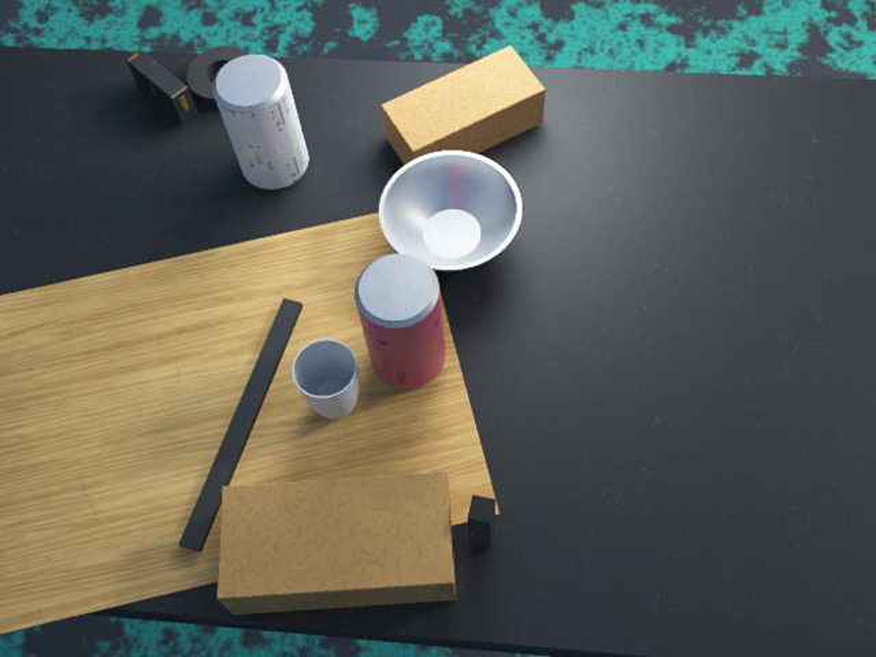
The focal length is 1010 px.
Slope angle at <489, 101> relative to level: 0 degrees
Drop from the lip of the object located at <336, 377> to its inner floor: 6 centimeters
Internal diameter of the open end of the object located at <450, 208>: 12 centimeters
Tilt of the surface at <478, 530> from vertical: 0 degrees
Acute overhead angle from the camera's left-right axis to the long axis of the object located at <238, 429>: 73 degrees
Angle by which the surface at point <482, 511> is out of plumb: 90 degrees
